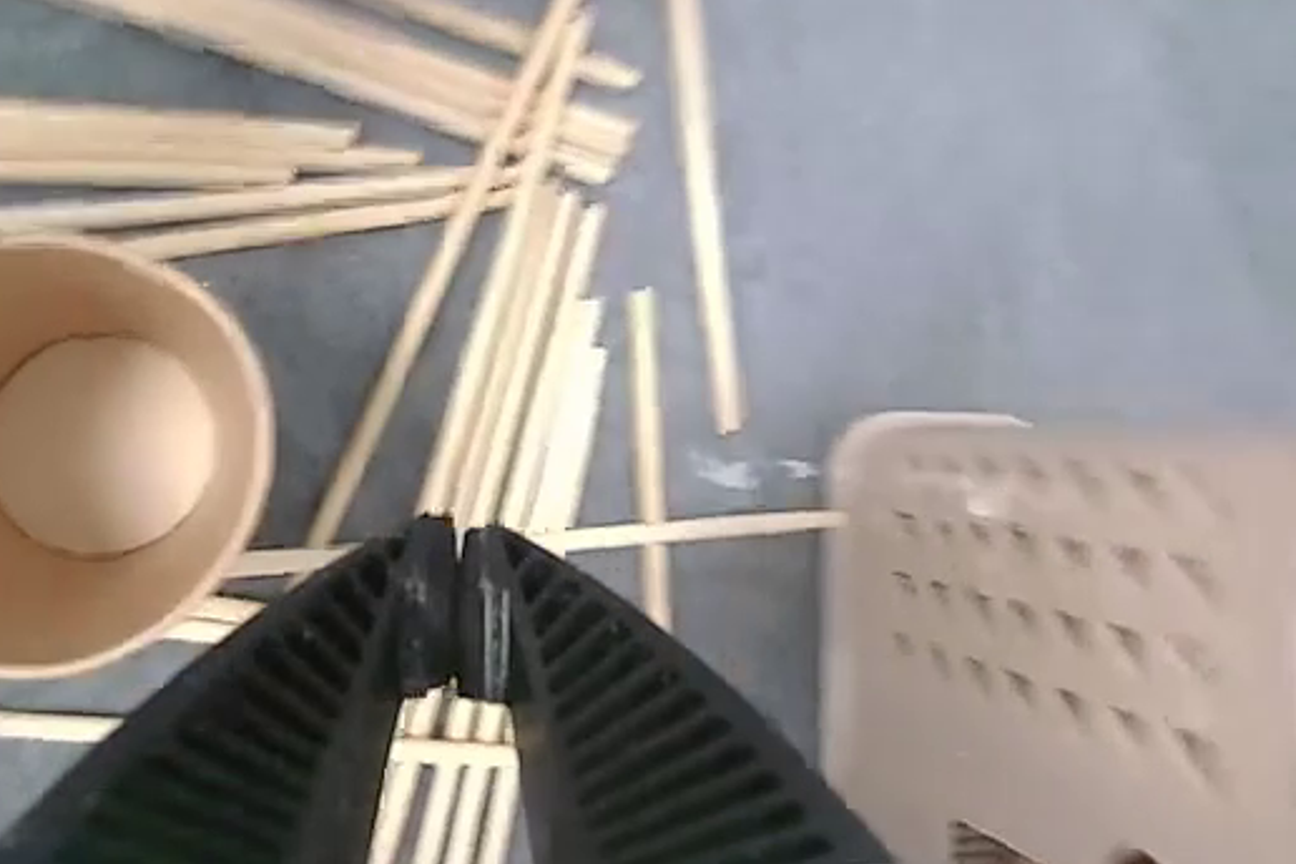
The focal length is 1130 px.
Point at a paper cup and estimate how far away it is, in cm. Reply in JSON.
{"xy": [36, 430], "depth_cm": 26.9}
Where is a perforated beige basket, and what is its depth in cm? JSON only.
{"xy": [1073, 704], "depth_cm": 23.2}
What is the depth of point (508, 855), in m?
0.296
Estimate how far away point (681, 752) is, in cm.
9.7
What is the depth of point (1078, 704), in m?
0.231
